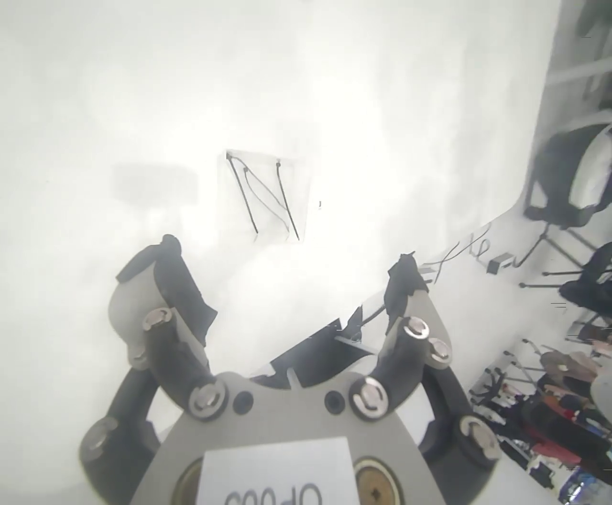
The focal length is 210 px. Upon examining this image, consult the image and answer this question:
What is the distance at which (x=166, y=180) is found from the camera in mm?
216

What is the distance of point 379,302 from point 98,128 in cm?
160.6

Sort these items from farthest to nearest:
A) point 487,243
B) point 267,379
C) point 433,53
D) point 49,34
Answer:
point 487,243
point 267,379
point 433,53
point 49,34

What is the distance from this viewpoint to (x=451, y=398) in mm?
74

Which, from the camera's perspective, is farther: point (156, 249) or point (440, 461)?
point (156, 249)

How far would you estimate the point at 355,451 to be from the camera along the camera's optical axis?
5.1 centimetres

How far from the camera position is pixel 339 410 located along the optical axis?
0.193 ft

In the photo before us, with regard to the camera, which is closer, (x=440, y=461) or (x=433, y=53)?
(x=440, y=461)

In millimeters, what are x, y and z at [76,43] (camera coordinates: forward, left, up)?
(166, 170, 162)

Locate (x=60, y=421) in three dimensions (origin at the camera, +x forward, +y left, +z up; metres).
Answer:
(0.247, 0.271, -0.197)

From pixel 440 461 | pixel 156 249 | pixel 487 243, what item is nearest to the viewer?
pixel 440 461

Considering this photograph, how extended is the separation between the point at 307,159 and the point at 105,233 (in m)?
0.232

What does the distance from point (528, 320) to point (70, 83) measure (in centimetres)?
456.3

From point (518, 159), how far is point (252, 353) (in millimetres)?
657

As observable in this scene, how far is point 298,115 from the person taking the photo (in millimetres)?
248

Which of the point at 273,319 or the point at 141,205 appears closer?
the point at 141,205

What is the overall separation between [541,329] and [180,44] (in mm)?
5325

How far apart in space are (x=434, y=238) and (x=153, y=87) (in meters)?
0.486

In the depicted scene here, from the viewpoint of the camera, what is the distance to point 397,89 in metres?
0.289

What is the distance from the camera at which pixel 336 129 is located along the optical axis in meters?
0.272

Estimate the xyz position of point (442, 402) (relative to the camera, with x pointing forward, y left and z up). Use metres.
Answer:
(0.075, -0.052, -0.053)

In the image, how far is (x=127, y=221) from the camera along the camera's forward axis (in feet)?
0.702

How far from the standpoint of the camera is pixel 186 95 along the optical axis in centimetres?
20.2
